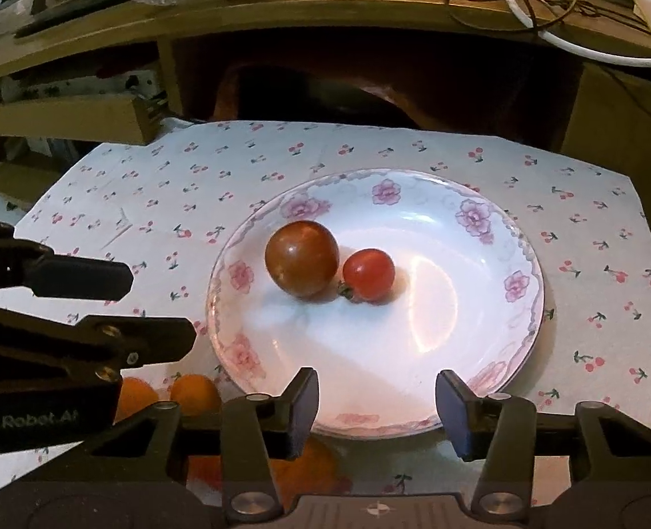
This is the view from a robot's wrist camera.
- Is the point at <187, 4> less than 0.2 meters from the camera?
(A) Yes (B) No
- B
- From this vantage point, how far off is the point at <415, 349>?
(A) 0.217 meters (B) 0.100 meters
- A
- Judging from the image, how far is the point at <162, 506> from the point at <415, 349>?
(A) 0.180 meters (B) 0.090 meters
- A
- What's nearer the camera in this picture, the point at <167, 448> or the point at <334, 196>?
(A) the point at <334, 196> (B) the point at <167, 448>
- B
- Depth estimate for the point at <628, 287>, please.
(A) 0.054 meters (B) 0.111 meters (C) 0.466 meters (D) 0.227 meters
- D
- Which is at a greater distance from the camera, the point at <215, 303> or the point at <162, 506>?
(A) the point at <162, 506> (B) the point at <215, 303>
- B
